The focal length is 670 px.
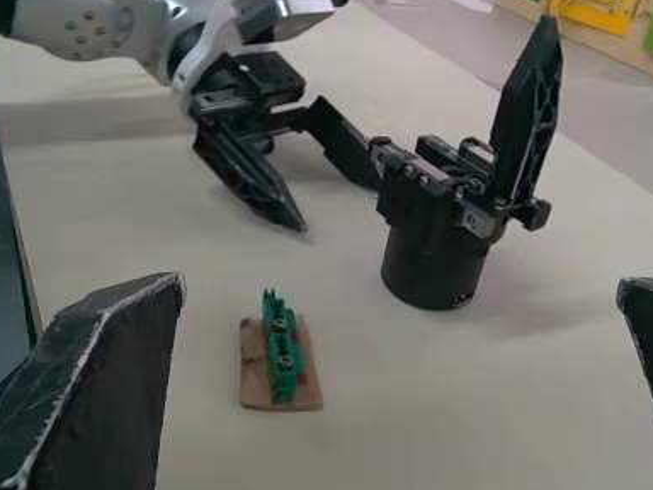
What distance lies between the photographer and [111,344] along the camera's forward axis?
7.7cm

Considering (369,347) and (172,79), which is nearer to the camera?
(369,347)

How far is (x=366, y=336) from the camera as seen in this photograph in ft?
0.937

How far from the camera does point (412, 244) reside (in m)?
0.298

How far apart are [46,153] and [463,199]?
234 mm

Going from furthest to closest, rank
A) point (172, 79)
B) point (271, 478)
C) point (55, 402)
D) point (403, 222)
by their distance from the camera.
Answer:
point (172, 79)
point (403, 222)
point (271, 478)
point (55, 402)

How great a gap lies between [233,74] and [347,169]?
0.085m

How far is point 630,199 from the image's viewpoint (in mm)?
441

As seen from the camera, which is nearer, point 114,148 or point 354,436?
point 354,436

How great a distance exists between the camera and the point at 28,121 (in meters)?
0.402

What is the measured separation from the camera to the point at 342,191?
0.385 m

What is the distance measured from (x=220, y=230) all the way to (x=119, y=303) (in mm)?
255

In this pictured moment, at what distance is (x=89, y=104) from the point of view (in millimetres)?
432

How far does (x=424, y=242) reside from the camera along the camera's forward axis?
0.294 metres

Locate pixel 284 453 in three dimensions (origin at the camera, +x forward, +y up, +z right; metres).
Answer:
(0.230, -0.070, -0.014)

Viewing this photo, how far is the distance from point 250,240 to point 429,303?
0.305 ft

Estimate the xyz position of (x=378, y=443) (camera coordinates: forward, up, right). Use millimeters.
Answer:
(238, -70, 19)

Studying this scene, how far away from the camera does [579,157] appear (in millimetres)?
488

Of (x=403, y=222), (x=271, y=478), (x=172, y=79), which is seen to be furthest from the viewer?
(x=172, y=79)

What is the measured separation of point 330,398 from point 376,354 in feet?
0.110

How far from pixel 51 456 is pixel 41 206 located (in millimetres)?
296

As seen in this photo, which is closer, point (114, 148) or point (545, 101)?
point (545, 101)

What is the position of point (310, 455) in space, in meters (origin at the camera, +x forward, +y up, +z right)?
(0.230, -0.071, -0.005)
